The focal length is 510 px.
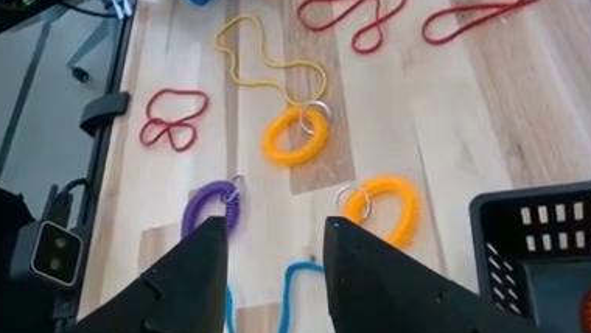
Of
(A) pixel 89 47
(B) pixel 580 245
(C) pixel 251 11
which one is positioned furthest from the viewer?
(A) pixel 89 47

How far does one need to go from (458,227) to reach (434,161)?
0.153ft

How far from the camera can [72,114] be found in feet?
6.739

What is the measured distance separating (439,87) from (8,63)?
2826 millimetres

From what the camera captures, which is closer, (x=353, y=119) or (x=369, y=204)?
(x=369, y=204)

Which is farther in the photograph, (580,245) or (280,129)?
(280,129)

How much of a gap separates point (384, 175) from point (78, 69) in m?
2.135

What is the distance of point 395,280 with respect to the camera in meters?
0.076

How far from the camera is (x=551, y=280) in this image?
0.268 m

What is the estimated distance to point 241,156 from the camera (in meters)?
0.394

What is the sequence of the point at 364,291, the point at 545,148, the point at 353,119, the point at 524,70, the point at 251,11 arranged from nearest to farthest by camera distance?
the point at 364,291, the point at 545,148, the point at 524,70, the point at 353,119, the point at 251,11

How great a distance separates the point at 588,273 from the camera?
0.264m

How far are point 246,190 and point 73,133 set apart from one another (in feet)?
6.040

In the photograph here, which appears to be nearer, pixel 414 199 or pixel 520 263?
pixel 520 263

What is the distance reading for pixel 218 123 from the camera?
1.385ft

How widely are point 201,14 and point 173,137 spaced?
154mm

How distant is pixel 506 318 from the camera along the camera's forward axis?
0.221 feet

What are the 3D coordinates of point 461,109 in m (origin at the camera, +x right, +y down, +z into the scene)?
(0.105, -0.037, 0.338)

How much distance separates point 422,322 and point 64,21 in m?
2.862

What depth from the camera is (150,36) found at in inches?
20.93

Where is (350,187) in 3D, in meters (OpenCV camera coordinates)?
(0.035, 0.014, 0.341)

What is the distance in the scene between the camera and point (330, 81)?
395mm

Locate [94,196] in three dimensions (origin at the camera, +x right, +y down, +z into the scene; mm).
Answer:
(-184, 28, 441)
